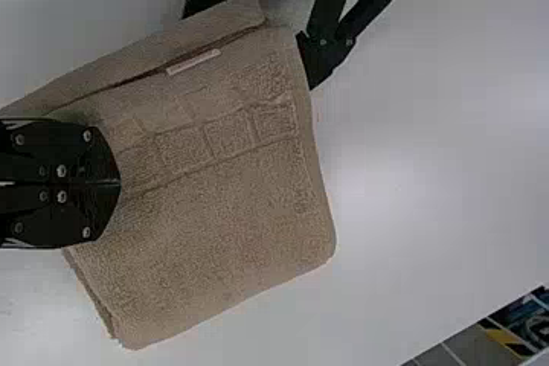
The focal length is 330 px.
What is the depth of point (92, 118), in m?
0.187
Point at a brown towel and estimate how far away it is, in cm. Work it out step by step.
Pixel: (220, 229)
Edge pixels: (134, 45), (248, 296)
Span in pixels = sqrt((248 - 134)**2 + (296 - 45)**2) = 276 px
True span ~ 19.3 cm
Depth = focal length * true span / span in pixels = 330 * 19.3 / 276 = 23.1 cm
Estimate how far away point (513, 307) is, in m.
2.027
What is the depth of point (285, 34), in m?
0.194
